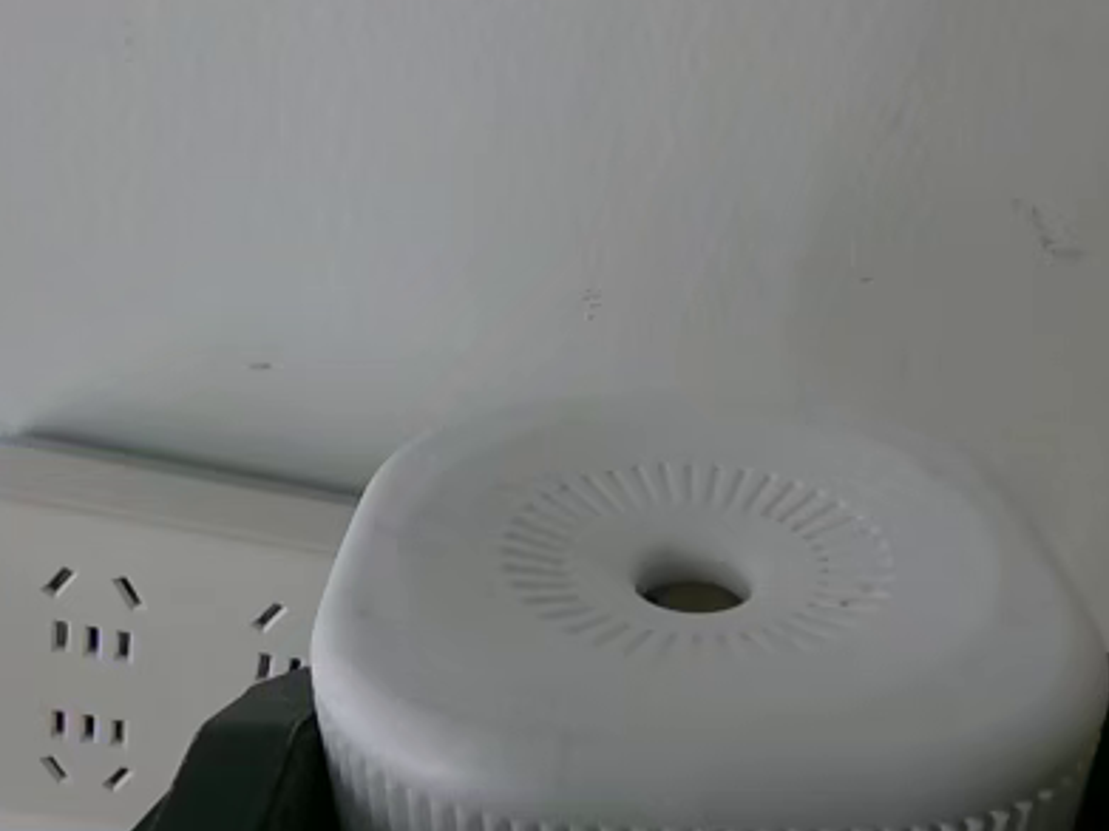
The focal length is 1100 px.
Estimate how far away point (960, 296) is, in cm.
24.2
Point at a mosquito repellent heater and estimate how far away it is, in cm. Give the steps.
Position in the image: (713, 704)
Endpoints: (338, 792), (1079, 792)
Span in pixels = 1079 - 338 = 741 px
True span: about 4.9 cm
Distance from the camera = focal length * true span / span in pixels = 1100 * 4.9 / 741 = 7.3 cm
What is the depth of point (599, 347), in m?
0.25
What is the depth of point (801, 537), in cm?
8.8
